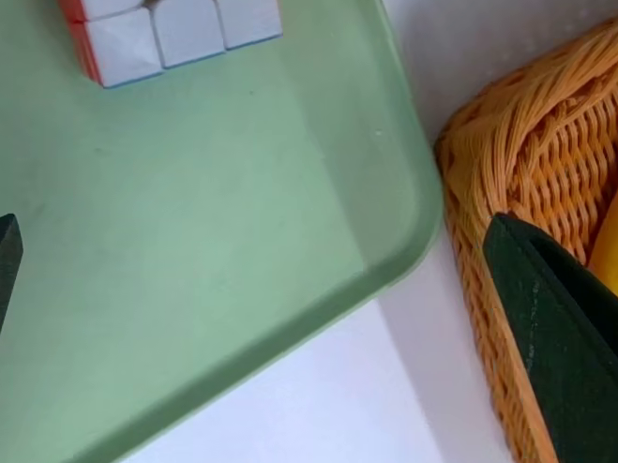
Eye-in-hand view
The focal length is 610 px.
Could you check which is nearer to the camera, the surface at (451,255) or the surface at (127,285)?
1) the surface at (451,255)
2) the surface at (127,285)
2
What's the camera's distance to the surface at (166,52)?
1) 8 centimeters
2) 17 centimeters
2
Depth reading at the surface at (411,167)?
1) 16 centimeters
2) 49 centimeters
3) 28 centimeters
3
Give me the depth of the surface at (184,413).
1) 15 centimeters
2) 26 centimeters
2
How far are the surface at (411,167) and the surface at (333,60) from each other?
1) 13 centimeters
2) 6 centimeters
2
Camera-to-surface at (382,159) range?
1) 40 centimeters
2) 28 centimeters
2
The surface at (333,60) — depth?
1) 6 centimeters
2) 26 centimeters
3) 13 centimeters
2
